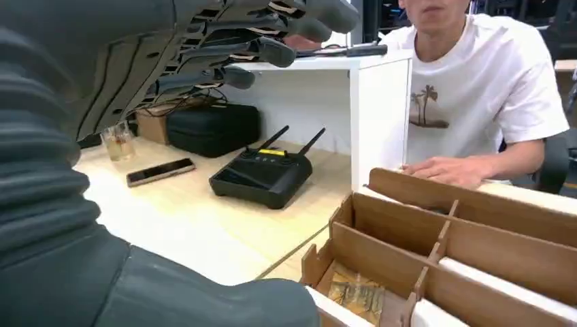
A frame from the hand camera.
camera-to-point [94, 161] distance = 90.8 centimetres
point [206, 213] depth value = 54.9 centimetres
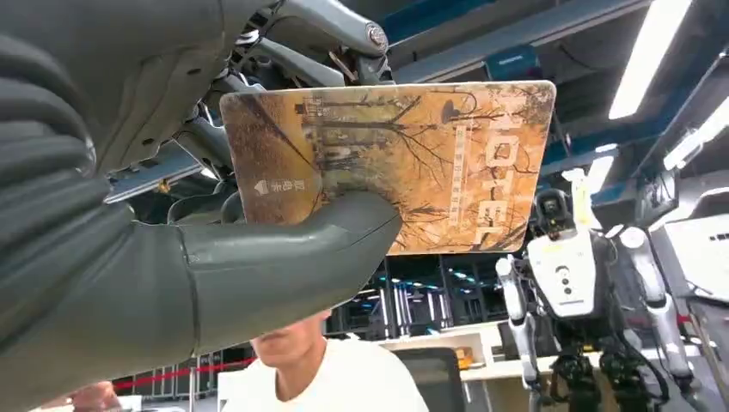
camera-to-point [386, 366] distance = 64.4 centimetres
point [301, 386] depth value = 64.4 centimetres
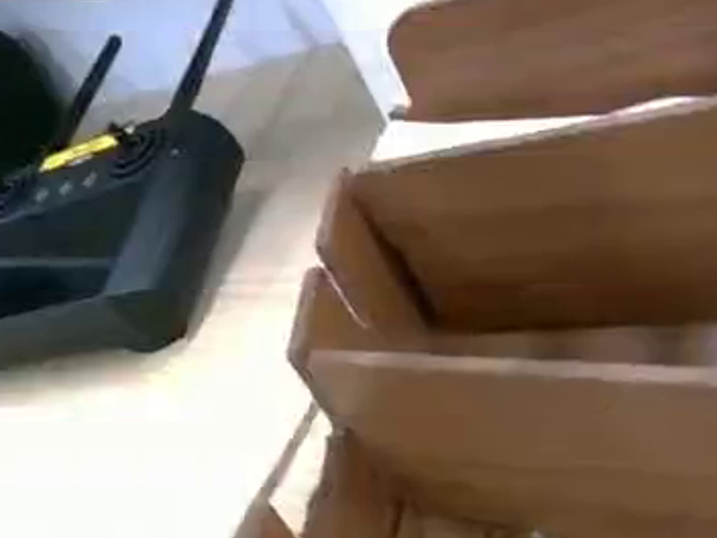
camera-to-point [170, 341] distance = 40.6 centimetres
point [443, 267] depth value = 20.5 centimetres
